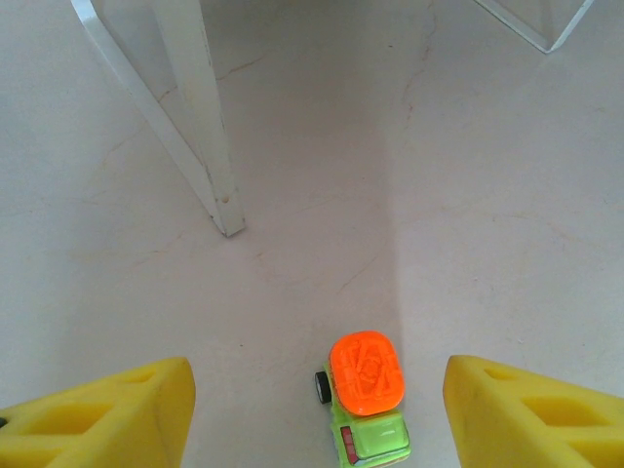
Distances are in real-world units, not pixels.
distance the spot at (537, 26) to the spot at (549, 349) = 26.6 centimetres
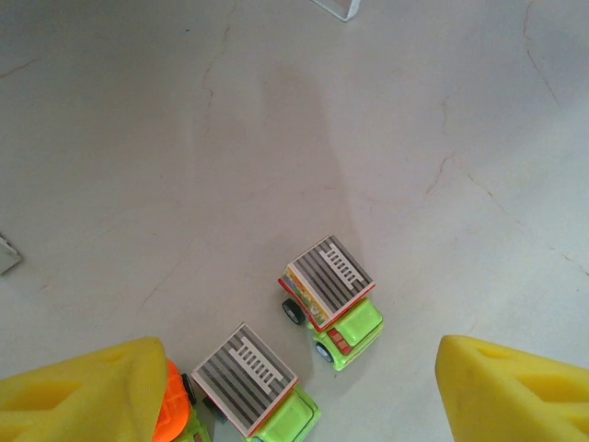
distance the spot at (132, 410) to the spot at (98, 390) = 1.5 centimetres
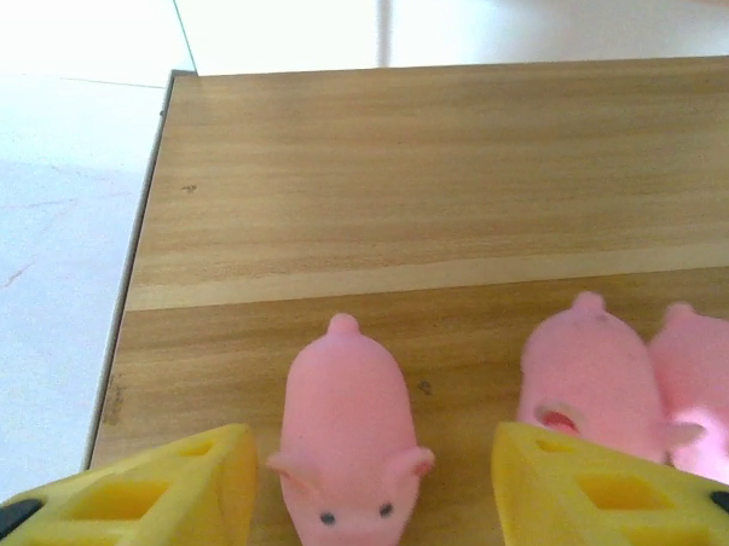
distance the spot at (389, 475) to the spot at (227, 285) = 7.8 centimetres
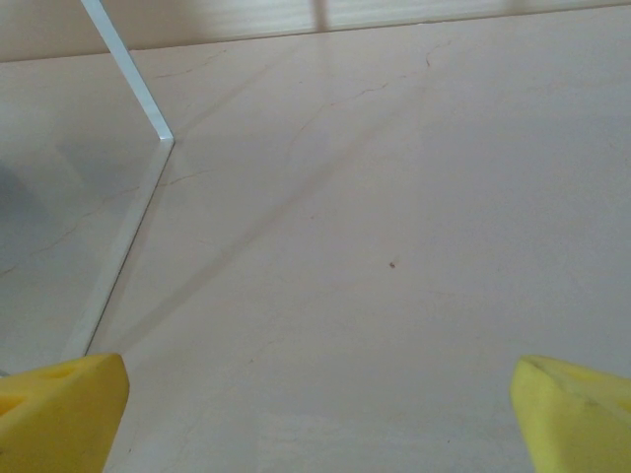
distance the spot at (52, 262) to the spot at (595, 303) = 30.2 centimetres
